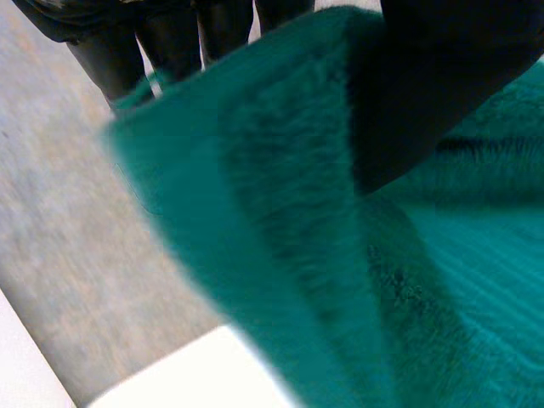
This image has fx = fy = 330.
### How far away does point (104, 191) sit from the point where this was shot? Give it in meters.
From the viewpoint of this photo, point (104, 191) is 0.581 meters away.

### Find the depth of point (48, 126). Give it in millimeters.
Point (48, 126) appears at a camera distance of 560 millimeters.

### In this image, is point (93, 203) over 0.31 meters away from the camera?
Yes.

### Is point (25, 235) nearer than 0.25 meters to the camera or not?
No.

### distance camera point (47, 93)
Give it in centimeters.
Measured from the camera, point (47, 93) is 55.7 centimeters away.

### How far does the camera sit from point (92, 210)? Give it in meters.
Relative to the camera, point (92, 210) sits at a depth of 0.578 meters.

